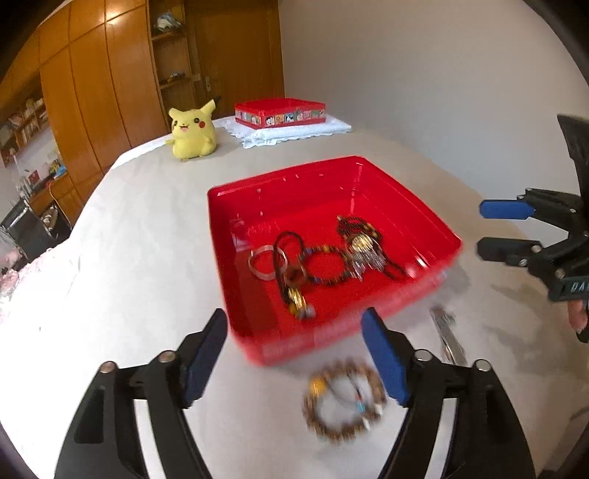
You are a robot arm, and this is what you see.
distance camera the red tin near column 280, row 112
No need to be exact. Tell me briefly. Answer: 575 millimeters.
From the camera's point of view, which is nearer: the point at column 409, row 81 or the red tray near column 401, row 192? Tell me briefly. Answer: Looks like the red tray near column 401, row 192.
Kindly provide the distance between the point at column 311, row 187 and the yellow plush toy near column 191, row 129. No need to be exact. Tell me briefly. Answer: Approximately 368 millimeters.
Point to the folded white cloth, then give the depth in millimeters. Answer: column 295, row 133, 582 millimeters
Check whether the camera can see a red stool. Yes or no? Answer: No
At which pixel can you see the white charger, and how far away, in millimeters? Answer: I don't see a white charger.
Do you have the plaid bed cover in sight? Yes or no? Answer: No
